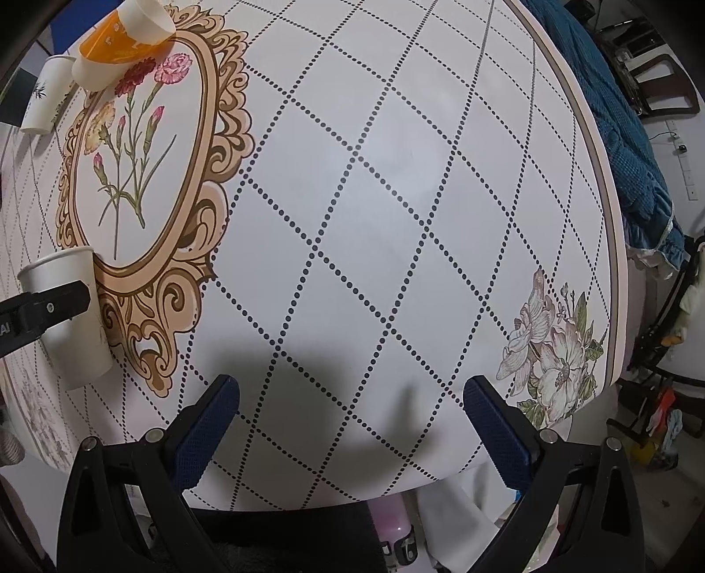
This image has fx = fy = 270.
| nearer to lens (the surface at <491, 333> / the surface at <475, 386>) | The surface at <475, 386>. |
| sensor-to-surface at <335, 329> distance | 14.7 centimeters. |
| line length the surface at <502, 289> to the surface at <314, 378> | 12.8 centimeters. |
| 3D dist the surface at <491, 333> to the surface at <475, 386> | 7.2 centimeters. |
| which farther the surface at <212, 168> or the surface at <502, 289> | The surface at <502, 289>. |
